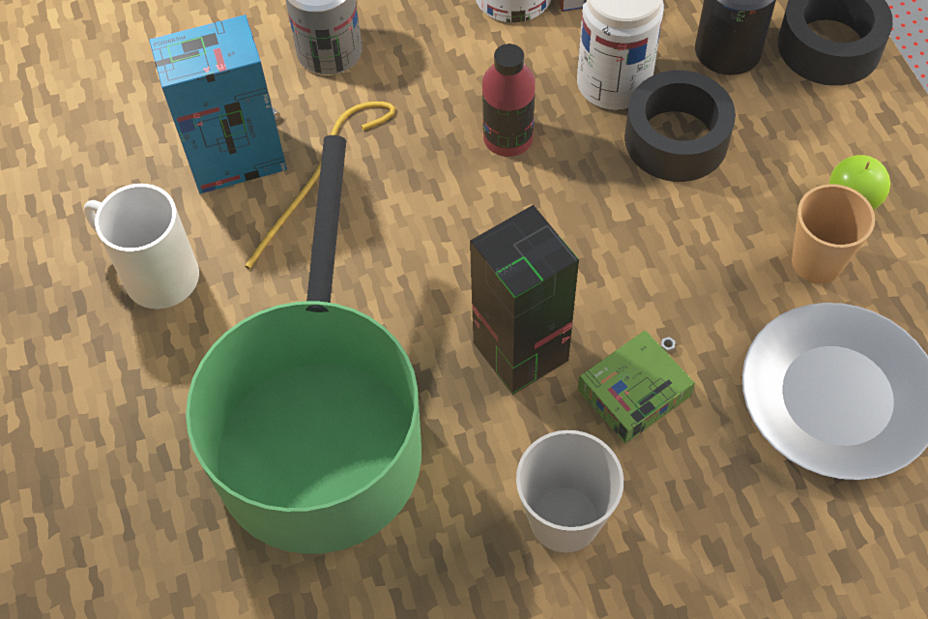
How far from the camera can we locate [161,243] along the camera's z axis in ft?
3.93

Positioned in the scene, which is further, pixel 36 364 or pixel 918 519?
pixel 36 364

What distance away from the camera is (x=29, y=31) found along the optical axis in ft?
4.82

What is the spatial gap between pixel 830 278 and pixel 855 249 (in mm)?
61

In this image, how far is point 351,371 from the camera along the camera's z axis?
4.061 ft

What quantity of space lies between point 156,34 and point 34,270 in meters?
0.33

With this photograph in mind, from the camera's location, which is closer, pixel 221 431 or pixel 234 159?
pixel 221 431

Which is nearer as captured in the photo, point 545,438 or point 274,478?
point 545,438

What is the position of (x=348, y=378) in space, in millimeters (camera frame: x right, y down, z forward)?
(-112, 67, 1234)

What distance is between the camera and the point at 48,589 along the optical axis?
114.2 cm

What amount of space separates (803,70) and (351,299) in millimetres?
559

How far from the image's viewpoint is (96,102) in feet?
4.64

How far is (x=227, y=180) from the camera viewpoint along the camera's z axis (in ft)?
4.41

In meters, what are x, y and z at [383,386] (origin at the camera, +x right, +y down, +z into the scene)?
(-0.078, 0.074, 1.229)

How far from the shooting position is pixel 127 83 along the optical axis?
1427 mm

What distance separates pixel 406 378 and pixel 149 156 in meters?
0.43

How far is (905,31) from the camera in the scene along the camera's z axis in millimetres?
2340
